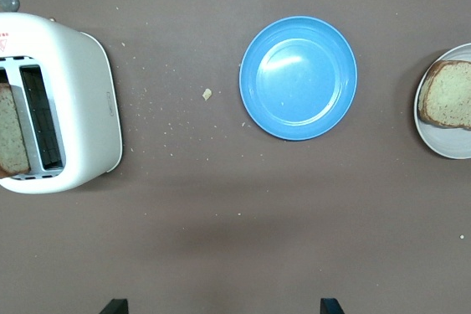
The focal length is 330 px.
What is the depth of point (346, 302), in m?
0.68
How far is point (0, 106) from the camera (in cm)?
37.3
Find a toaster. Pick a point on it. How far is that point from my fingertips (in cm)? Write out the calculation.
Where the fingertips would meet: pixel (225, 305), depth ≈ 16.4 cm
Toaster: pixel (54, 65), depth ≈ 39.0 cm
Ahead = object depth - fingertip depth = 39.0 - 16.4 = 22.6 cm
Right of the fingertips ≈ -22.2 cm
Down from the fingertips ≈ -20.5 cm
Distance = √(ahead² + right² + down²) = √(22.6² + (-22.2)² + (-20.5)²) = 37.7 cm
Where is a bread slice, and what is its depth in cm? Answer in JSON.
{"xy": [1, 149], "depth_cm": 36.7}
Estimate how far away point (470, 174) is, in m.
0.62
